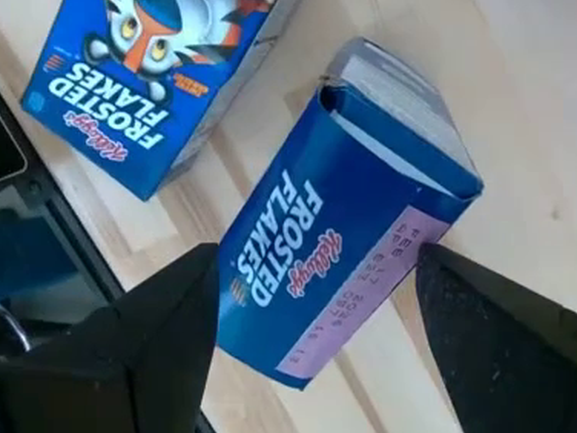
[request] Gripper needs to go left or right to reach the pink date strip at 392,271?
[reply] right
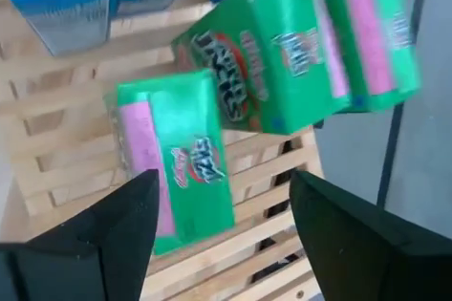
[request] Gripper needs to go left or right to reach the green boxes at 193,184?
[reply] left
